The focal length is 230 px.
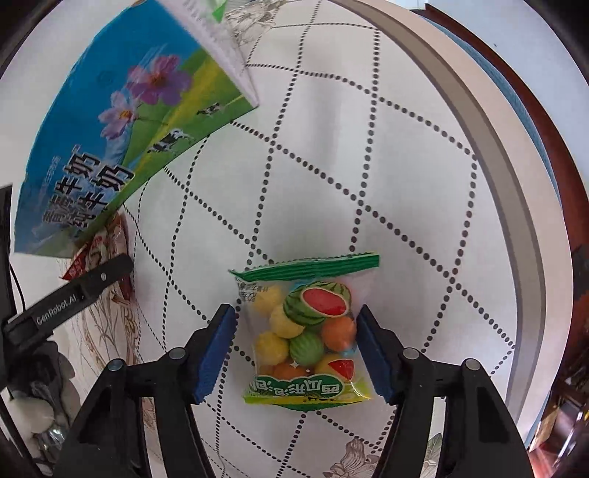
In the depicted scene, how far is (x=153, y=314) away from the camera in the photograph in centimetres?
15.9

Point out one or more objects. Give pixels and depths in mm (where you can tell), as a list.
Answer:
- white quilt [368, 166]: 110 mm
- dark wooden floor [552, 147]
- packets [99, 254]: 194 mm
- box [110, 129]

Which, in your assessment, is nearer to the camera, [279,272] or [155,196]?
[279,272]

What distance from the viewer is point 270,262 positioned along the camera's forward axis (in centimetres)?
12.4

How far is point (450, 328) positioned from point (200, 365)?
4.70 inches

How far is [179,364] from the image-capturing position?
0.228ft

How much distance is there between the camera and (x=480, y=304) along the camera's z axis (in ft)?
0.29

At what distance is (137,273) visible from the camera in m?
0.17

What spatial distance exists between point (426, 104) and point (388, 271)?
0.10m

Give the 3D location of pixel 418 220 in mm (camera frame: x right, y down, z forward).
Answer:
(62, -14, 101)

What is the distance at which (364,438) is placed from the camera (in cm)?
10.9

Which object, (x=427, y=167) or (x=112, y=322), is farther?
(x=112, y=322)

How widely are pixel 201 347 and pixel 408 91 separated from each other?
171 millimetres

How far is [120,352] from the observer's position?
0.668 ft

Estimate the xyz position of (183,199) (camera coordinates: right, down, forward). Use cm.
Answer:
(-8.0, -3.6, 15.0)

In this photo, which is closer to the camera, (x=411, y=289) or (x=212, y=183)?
(x=411, y=289)

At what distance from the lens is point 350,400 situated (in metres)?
0.09

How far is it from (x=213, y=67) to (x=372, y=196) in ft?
0.38
